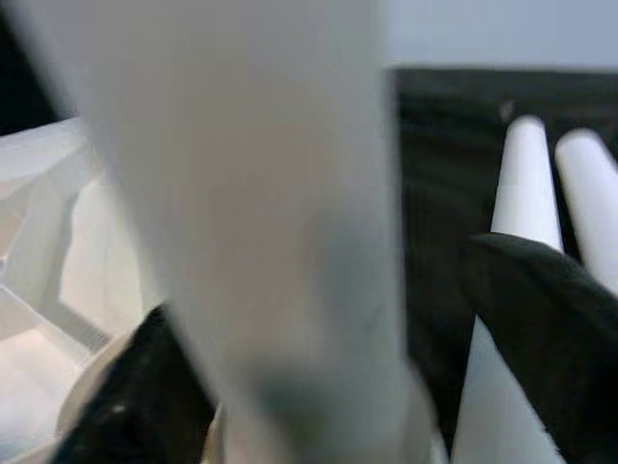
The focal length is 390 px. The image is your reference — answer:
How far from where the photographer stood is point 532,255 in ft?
0.245

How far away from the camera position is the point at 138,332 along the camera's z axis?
0.230 ft

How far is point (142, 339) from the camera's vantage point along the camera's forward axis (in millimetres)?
66

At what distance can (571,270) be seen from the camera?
7.2 cm

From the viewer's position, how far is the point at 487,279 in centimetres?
8.4

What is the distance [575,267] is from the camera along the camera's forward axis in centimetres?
7.3

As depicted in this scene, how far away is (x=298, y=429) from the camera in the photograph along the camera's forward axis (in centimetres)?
6.7

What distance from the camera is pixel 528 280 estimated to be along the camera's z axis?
7.0cm

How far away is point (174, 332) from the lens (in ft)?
0.226
